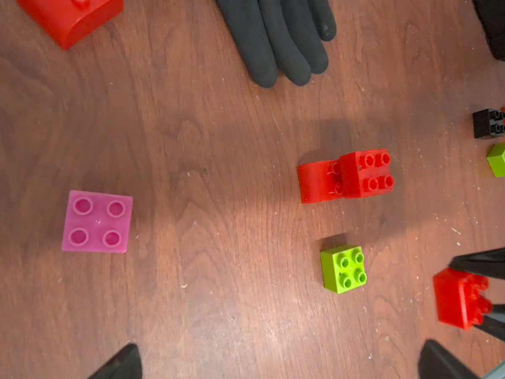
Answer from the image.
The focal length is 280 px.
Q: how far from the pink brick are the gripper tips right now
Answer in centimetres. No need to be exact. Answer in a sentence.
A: The pink brick is 13 centimeters away.
